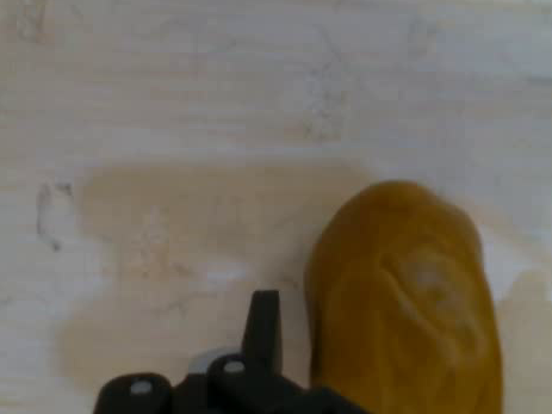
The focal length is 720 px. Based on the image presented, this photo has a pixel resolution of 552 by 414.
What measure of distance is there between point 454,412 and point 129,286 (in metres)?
0.114

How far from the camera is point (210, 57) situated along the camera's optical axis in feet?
0.791

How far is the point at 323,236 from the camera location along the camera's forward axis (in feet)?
0.722

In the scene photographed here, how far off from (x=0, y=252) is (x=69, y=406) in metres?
0.055

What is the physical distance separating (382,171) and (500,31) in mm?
61

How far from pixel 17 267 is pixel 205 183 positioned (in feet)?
0.220

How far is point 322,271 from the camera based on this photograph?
20.9 cm

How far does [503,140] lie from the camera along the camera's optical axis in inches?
9.44

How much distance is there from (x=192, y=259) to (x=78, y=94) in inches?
2.62

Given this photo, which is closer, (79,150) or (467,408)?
(467,408)

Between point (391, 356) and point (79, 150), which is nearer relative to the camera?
point (391, 356)

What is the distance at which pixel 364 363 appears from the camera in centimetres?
18.6

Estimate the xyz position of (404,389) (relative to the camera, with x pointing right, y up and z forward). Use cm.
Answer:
(3.2, -4.6, 18.2)

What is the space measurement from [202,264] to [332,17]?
94 mm

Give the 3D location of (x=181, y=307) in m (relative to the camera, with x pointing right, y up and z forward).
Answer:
(-0.031, -0.033, 0.242)

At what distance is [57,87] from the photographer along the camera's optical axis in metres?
0.242

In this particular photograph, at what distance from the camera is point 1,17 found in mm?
242

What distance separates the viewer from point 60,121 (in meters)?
0.242

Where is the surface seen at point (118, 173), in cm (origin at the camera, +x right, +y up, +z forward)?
(-5.2, 1.1, 24.2)

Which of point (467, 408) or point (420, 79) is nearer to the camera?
point (467, 408)

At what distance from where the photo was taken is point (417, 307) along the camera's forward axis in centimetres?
18.9
